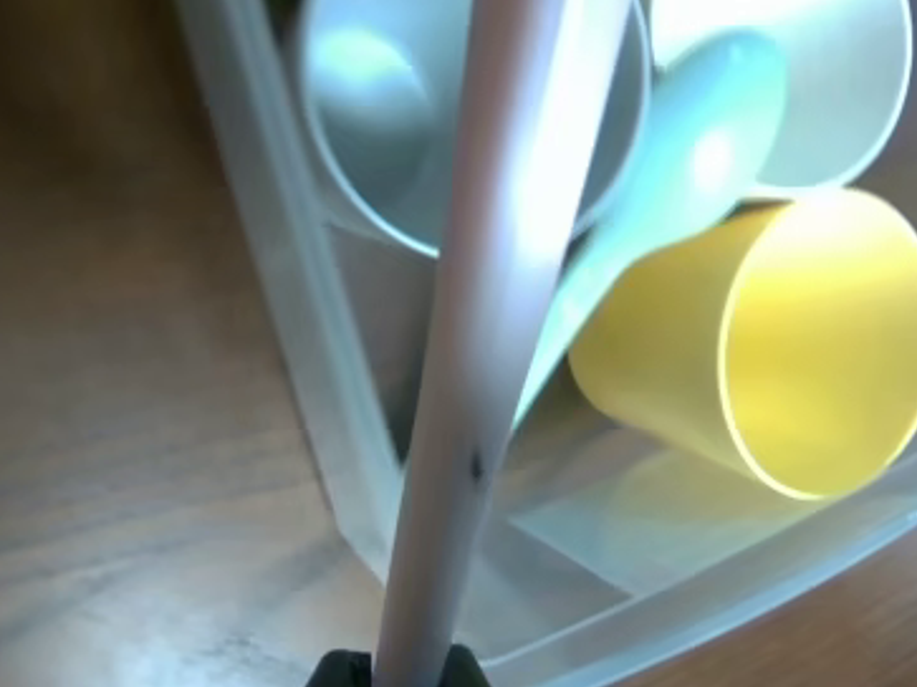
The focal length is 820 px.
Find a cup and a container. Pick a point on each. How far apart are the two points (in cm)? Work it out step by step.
Cup: pixel (761, 339), depth ≈ 25.6 cm
Container: pixel (642, 549), depth ≈ 22.1 cm
Difference in the image plane ≈ 7.7 cm
Depth difference = 25.6 - 22.1 = 3.5 cm
Straight-line distance = √(difference in the image plane² + depth difference²) = √(7.7² + 3.5²) = 8.5 cm
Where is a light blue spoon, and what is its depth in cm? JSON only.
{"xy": [716, 109], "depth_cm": 17.8}
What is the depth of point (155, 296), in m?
0.230
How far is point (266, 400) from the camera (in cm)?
24.4
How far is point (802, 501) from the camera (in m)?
0.213
